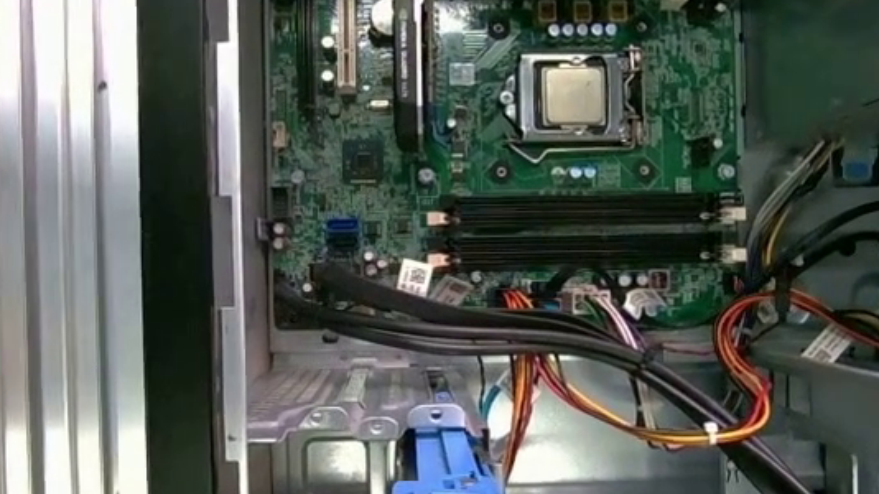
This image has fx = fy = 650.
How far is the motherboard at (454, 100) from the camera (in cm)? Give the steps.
True size ≈ 24.4 cm
Edges: (270, 100), (738, 100)
Size in pixels = 738 − 270 = 468 px
Distance from the camera = focal length × true size / size in pixels = 650 × 24.4 / 468 = 33.9 cm
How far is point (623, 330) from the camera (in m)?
0.293
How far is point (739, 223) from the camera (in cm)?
33.9
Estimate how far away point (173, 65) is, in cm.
17.9
